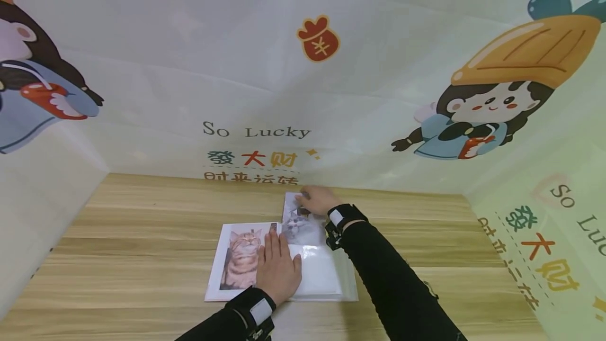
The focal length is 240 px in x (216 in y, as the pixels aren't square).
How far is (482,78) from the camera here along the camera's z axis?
0.413 metres

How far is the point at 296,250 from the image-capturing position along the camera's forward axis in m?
0.514

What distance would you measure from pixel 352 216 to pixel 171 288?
1.225 feet

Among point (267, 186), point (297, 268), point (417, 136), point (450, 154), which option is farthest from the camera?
point (267, 186)

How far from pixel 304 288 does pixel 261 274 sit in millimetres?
89

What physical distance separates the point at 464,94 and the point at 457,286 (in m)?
0.454

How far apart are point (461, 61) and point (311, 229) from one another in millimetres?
453

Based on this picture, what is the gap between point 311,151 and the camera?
0.573 meters

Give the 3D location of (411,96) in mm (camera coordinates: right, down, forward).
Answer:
(184, -149, 445)

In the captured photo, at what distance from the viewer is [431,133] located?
51.7cm

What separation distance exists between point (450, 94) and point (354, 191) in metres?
0.329

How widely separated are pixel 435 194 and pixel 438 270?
0.251m

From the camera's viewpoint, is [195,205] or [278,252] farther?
[195,205]

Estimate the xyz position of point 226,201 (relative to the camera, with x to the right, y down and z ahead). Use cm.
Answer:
(-21.4, 9.1, 62.4)

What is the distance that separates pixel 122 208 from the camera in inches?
22.17

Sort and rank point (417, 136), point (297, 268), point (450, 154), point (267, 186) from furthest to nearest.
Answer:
point (267, 186), point (450, 154), point (417, 136), point (297, 268)

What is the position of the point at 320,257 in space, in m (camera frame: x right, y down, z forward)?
(0.020, 0.204, 0.511)

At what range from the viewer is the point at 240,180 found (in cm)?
66.6

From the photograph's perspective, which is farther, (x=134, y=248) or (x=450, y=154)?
(x=450, y=154)

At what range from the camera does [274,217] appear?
0.603 metres

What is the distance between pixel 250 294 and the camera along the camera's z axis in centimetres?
38.4

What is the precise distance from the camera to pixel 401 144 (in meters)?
0.538
